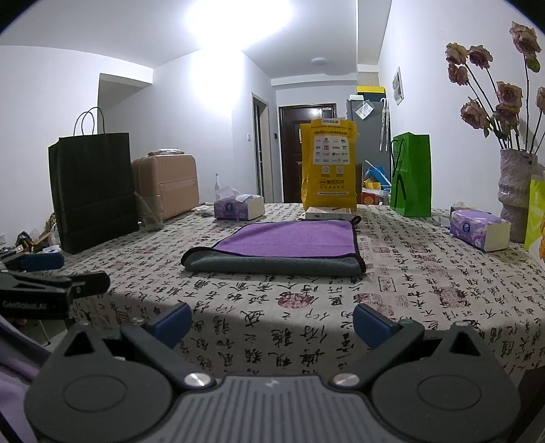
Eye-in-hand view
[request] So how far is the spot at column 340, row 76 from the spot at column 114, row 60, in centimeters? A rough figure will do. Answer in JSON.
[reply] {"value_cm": 385}
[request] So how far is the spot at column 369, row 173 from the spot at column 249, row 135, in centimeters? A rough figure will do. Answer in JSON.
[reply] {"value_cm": 183}
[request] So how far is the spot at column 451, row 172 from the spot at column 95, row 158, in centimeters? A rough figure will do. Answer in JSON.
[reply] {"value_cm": 157}
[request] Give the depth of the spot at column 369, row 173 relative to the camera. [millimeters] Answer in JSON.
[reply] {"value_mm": 2815}
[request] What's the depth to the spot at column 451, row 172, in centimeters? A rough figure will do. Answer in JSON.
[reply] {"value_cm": 109}
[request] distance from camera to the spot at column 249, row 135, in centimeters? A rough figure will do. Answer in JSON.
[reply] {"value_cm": 351}
